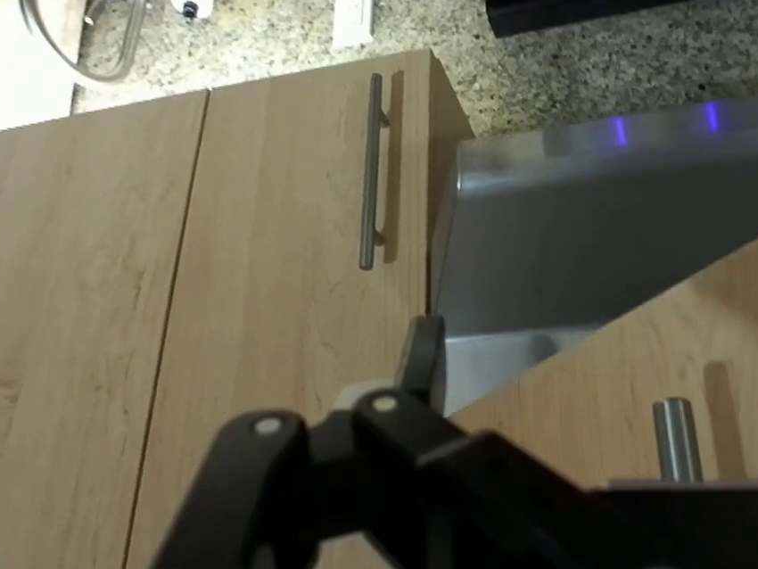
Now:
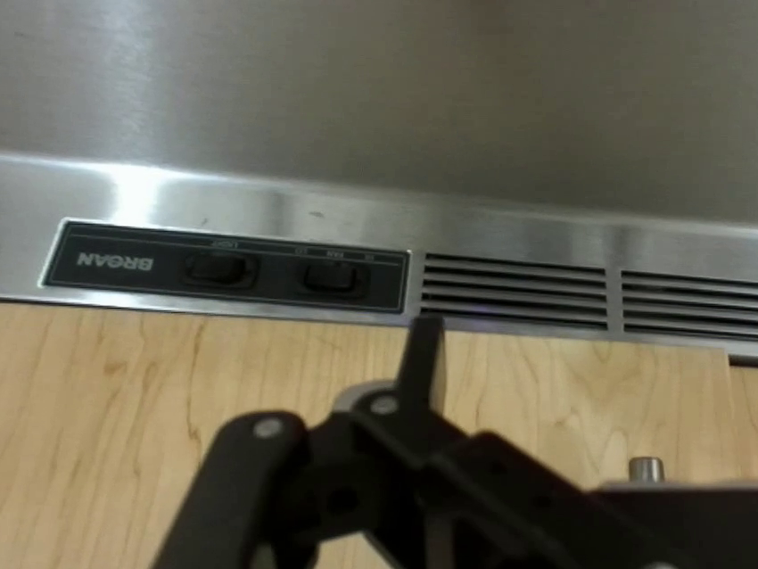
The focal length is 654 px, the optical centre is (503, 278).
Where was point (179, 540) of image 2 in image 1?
on the gripper
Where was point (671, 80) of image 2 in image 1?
out of view
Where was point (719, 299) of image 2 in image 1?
out of view
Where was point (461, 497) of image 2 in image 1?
on the gripper
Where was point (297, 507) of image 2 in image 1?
on the gripper
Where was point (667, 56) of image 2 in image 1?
out of view
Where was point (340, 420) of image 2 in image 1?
on the gripper
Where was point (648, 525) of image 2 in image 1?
on the gripper
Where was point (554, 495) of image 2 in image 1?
on the gripper
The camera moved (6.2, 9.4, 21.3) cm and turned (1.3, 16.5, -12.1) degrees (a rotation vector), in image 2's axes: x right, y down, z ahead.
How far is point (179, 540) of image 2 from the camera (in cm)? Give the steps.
In image 1: it moves with the camera, so can't triangulate
Estimated depth ≈ 8.3 cm
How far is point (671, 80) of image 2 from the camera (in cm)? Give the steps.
In image 1: out of view, so can't triangulate
Estimated depth ≈ 26.4 cm
